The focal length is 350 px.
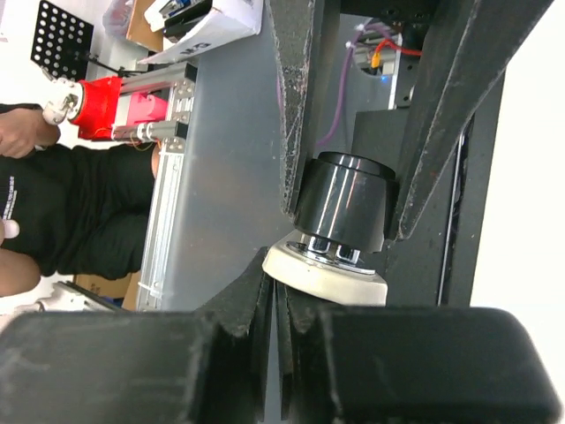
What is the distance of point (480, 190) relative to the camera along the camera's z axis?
376mm

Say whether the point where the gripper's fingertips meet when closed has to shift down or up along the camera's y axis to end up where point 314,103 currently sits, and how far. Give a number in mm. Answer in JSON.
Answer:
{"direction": "up", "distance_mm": 46}

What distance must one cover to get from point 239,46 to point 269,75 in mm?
109

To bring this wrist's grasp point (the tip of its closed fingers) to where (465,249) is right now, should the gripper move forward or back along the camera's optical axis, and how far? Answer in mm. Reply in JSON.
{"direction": "forward", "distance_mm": 229}

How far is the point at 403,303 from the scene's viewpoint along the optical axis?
40.9 cm

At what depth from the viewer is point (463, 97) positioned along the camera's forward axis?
76 mm

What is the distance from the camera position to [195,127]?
0.693 m

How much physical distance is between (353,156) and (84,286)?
1073mm

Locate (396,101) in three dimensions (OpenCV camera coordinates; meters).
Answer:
(0.146, -0.138, 0.436)

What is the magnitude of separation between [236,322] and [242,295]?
2.0cm

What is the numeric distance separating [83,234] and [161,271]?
37.4cm

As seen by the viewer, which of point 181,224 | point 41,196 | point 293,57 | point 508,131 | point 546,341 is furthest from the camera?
point 41,196

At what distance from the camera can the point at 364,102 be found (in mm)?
470

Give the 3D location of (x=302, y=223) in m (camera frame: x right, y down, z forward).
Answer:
(0.006, 0.004, 0.099)

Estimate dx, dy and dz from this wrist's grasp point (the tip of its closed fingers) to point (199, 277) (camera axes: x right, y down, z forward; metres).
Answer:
(-0.147, 0.104, 0.489)

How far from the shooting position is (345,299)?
8.8 cm

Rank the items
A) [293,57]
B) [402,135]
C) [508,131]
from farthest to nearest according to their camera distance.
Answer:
[402,135] → [508,131] → [293,57]

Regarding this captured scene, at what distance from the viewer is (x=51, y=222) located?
0.866 meters

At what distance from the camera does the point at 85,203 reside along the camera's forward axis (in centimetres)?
92.4

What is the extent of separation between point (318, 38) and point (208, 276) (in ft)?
1.916

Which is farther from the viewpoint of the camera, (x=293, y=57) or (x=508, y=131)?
(x=508, y=131)

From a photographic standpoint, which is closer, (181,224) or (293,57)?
(293,57)

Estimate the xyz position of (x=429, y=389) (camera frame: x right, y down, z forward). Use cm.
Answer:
(1.3, 1.5, 2.9)

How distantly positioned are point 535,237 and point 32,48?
1.542m

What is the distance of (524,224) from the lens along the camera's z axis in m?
0.346

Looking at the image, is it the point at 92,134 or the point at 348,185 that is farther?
the point at 92,134

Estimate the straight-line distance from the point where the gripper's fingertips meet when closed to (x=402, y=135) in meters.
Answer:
0.337
